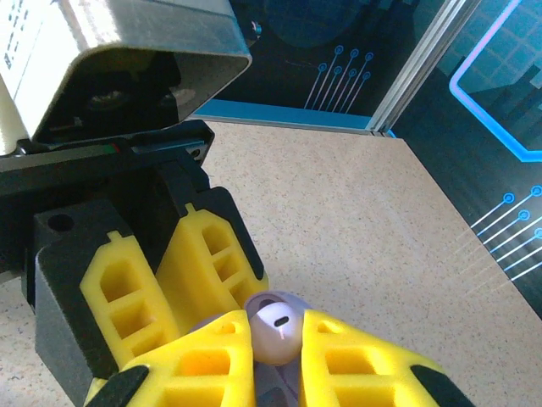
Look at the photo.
Comparing the point at (67, 303) with the point at (374, 36), the object at greater depth is the point at (374, 36).
Comparing the point at (330, 365) with the point at (271, 155), the object at greater depth is the point at (271, 155).
Comparing the point at (387, 172) with the point at (54, 132), the object at greater depth is the point at (387, 172).
The point at (500, 119) is at a depth of 57 cm.
The 3D distance between the point at (330, 365) and the point at (271, 155) comes to 51 cm.
